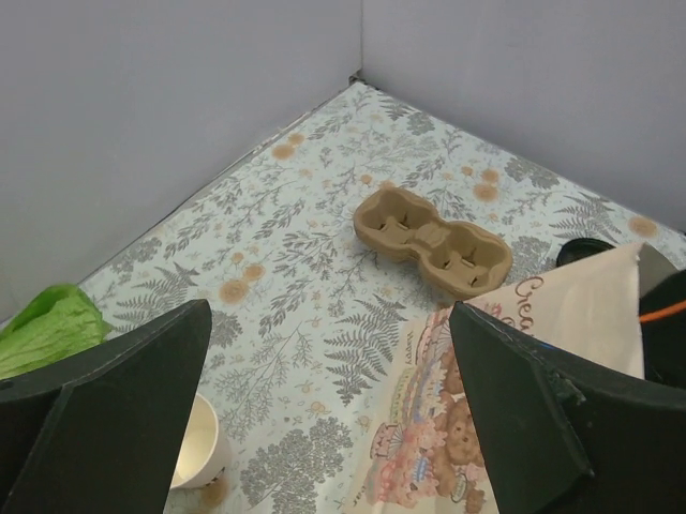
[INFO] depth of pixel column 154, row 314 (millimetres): 578
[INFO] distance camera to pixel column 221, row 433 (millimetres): 403
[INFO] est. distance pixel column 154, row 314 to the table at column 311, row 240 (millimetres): 246
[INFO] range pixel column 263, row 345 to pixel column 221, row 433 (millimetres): 156
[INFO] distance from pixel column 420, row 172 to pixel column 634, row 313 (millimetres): 491
